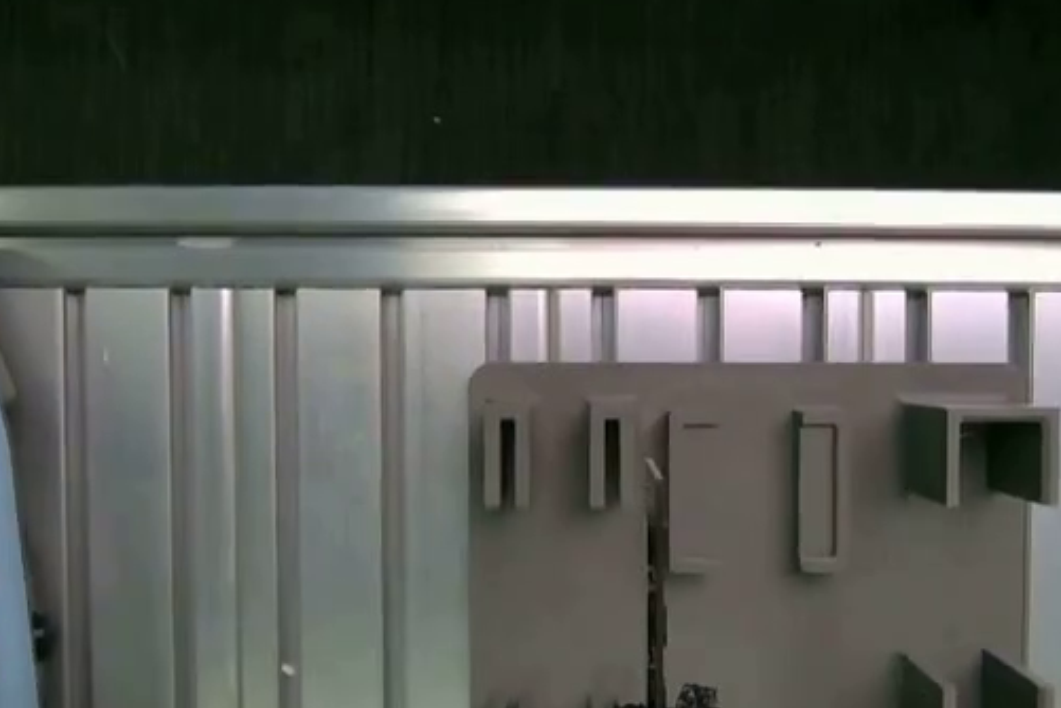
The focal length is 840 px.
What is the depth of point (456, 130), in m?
1.124
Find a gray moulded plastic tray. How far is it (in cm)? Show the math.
Location: (846, 590)
Edges: (471, 604), (1023, 604)
Size in the image = 1023 - 471 = 552 px
Physical size: about 20.7 cm
Distance = focal length * physical size / size in the image = 840 * 20.7 / 552 = 31.5 cm
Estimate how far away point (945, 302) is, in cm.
31.7
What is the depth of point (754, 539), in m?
0.311
